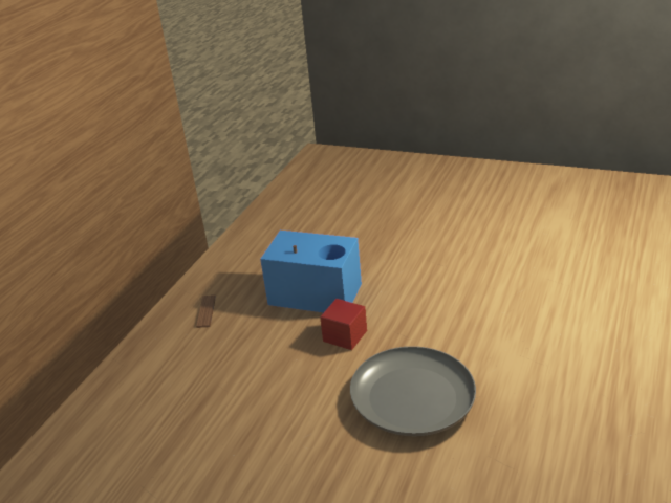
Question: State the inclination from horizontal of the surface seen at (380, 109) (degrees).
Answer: 90°.

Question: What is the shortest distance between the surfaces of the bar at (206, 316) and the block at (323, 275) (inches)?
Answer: 3.0 inches.

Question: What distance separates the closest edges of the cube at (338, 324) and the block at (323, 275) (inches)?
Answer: 0.7 inches.

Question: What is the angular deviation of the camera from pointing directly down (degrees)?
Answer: 57°.

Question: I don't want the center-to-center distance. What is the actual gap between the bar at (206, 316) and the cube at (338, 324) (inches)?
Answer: 6.3 inches.

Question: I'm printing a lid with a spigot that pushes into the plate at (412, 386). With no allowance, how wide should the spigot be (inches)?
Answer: 5.4 inches.

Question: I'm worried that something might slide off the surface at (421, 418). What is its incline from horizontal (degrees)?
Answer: 0°.

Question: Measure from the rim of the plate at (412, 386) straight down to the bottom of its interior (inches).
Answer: 0.6 inches.

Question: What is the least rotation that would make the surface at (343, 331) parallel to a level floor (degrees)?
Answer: 90°.

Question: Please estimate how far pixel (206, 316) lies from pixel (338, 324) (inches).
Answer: 8.0 inches.

